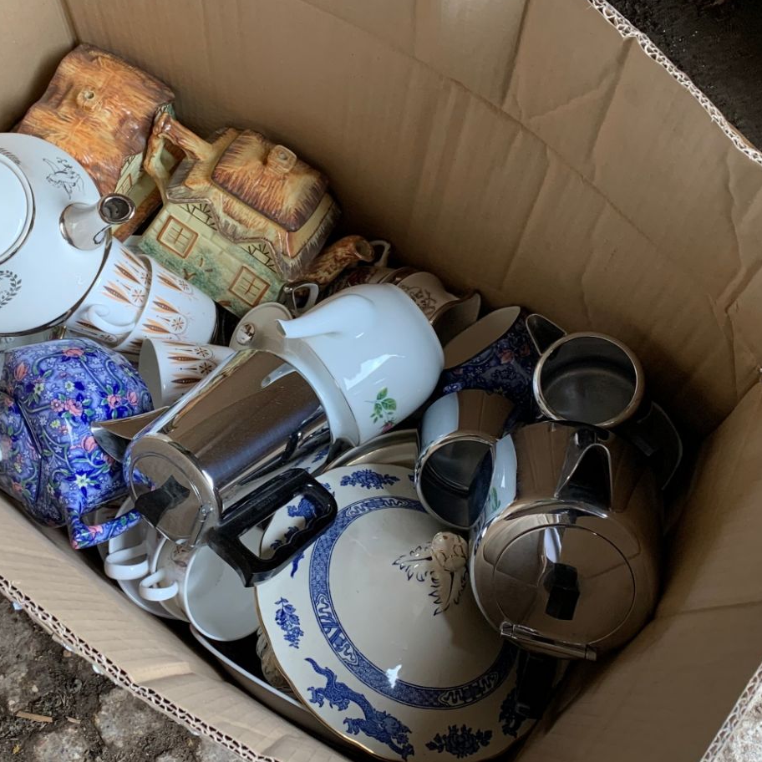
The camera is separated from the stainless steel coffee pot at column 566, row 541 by 87 centimetres.
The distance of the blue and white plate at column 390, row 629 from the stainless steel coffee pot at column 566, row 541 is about 15 centimetres.
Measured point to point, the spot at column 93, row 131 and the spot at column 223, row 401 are 31 centimetres apart.
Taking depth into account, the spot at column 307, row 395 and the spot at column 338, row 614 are 16 centimetres apart.
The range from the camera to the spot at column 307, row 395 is 92 centimetres.
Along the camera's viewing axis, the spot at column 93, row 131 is 109 centimetres out.
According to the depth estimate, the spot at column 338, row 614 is 92 centimetres from the camera.
